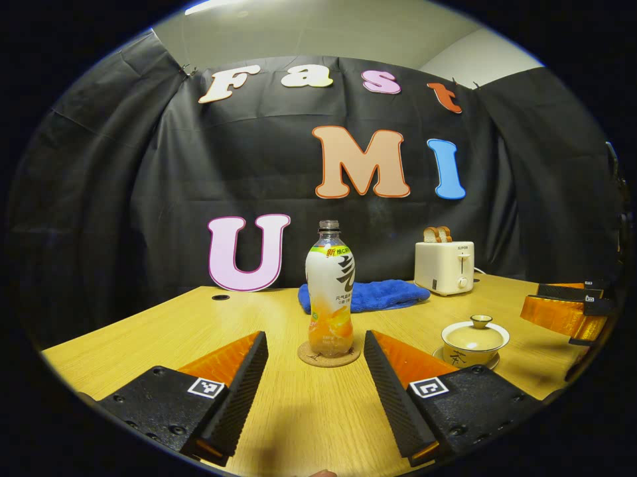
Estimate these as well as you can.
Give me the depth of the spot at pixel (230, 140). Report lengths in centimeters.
approximately 67.2 cm

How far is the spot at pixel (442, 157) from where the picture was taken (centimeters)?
approximately 71.0 cm

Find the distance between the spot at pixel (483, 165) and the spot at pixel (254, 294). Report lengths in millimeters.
approximately 1096 mm

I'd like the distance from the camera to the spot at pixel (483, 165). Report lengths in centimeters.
approximately 67.9 cm

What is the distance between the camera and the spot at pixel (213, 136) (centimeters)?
approximately 66.7 cm

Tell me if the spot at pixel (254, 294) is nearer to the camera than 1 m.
yes

